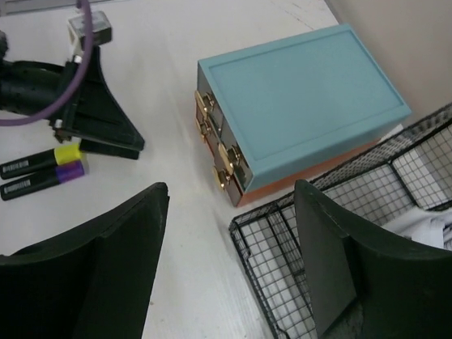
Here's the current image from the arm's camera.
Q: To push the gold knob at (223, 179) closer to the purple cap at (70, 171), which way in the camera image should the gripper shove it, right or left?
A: left
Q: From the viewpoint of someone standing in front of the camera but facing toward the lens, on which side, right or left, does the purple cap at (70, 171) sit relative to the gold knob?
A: right
